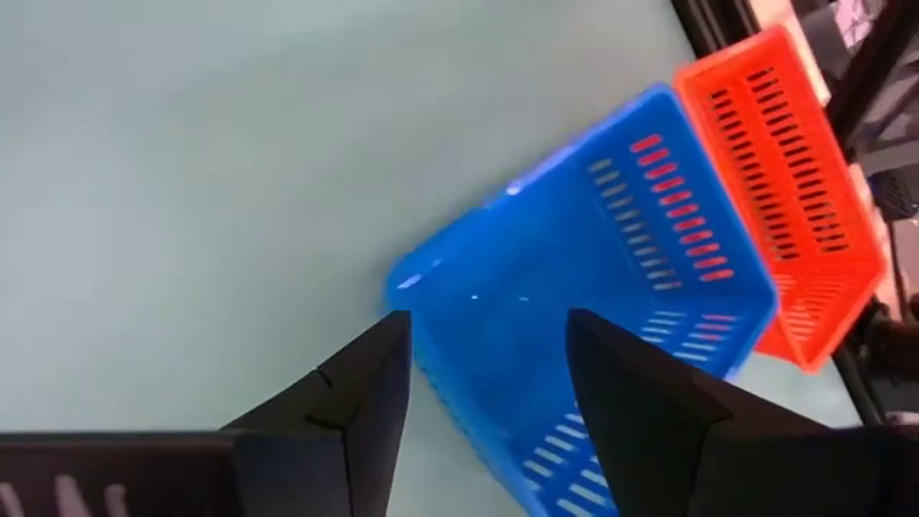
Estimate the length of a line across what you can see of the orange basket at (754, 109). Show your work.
Physical size ≈ 15.6 cm
Edges: (739, 43), (833, 349)
Size in pixels = √((833 − 739)² + (349 − 43)²) = 320 px
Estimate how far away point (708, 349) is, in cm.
19.3
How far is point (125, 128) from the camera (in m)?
0.15
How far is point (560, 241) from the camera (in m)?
0.23
